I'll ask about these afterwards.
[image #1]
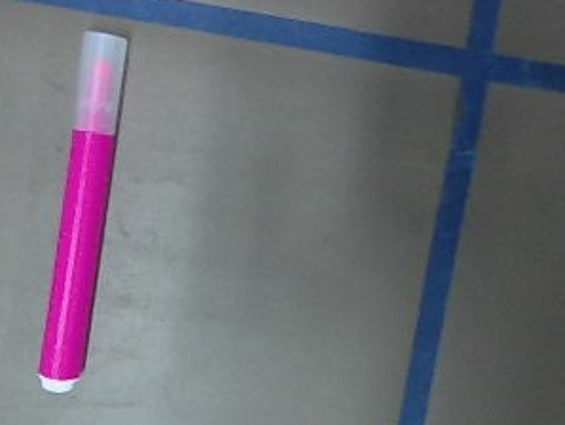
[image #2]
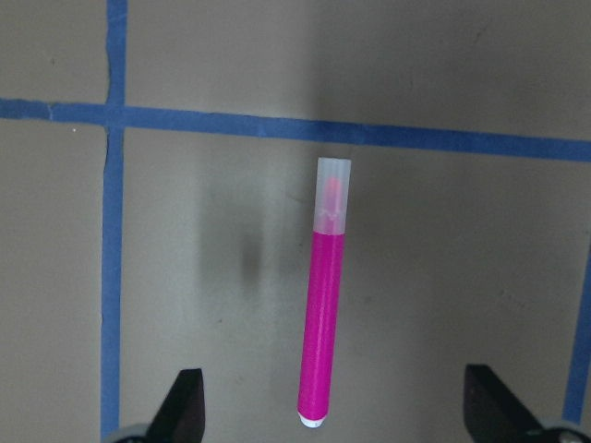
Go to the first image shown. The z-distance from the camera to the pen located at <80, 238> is 324 mm.
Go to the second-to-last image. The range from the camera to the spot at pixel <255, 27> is 326 mm.
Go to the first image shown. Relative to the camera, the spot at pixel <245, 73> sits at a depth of 327 mm.
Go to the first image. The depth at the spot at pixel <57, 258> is 326 mm.
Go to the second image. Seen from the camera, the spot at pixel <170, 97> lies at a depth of 206 mm.
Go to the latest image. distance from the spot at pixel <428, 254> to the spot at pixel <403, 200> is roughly 30 mm
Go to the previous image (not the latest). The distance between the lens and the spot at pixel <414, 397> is 337 mm.
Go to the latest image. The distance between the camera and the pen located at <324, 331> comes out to 210 mm.
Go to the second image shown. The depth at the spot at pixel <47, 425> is 230 mm.
